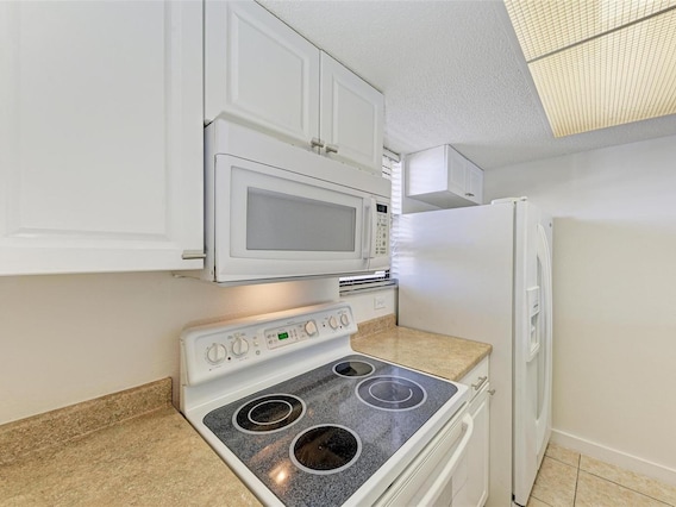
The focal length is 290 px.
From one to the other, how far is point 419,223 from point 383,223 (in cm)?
72

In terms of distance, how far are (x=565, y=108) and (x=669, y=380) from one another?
1834 mm

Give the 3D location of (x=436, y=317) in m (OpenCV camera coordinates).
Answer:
(0.64, 0.41, 1.82)

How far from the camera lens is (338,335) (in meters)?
1.39

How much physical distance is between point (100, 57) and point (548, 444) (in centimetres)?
315

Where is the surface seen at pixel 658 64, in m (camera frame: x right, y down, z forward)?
(1.25, -0.73, 1.05)

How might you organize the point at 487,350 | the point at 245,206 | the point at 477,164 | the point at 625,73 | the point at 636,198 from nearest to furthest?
the point at 245,206
the point at 625,73
the point at 487,350
the point at 636,198
the point at 477,164

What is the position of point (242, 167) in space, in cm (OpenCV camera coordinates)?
(-26, -24, 80)

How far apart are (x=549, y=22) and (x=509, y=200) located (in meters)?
0.83

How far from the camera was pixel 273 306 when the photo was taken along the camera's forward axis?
50.8 inches

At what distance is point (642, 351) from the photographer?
5.86ft

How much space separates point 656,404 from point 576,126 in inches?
72.9

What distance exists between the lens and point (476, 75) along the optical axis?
1.21m

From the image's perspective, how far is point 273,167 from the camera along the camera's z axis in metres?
0.85

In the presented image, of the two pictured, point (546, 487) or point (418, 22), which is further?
point (546, 487)

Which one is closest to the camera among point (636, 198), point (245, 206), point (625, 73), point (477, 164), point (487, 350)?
point (245, 206)

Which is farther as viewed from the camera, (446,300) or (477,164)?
(477,164)

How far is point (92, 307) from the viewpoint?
881mm

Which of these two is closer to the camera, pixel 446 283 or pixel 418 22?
pixel 418 22

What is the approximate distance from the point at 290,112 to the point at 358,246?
0.54 m

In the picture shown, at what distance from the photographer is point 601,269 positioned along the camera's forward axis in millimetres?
1934

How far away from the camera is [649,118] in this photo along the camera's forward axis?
144 cm

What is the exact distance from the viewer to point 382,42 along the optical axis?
105 cm
